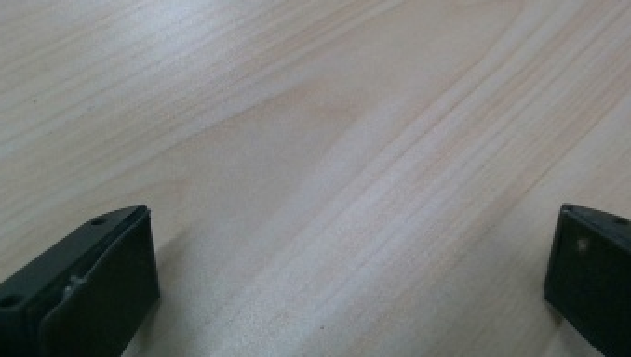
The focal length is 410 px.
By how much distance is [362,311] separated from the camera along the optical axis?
9.9 centimetres

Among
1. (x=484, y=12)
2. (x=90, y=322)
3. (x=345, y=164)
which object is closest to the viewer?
(x=90, y=322)

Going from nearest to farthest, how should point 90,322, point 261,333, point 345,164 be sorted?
point 90,322 < point 261,333 < point 345,164

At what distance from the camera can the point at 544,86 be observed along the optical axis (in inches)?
5.19

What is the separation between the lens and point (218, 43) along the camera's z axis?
0.138m

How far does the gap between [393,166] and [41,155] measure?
104mm

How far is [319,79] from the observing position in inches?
5.19

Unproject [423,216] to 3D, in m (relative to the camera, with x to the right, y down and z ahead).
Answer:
(0.030, 0.011, 0.111)

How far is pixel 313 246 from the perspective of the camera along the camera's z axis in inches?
4.20

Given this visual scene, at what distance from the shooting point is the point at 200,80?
0.429 feet

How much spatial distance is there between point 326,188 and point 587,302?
65mm

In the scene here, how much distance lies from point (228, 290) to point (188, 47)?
84mm

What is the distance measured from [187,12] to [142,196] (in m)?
0.072

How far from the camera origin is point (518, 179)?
4.59 inches

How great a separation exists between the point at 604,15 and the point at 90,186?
18.1cm

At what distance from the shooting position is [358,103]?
0.128 metres

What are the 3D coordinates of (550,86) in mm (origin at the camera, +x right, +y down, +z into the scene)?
(76, -30, 132)

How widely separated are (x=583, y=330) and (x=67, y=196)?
13.0cm

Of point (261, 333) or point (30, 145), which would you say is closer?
point (261, 333)

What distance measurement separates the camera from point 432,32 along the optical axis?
14.2 cm

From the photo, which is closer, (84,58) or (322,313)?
(322,313)

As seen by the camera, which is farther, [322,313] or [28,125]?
[28,125]

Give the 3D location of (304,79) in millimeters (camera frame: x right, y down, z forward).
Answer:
(-4, -32, 132)
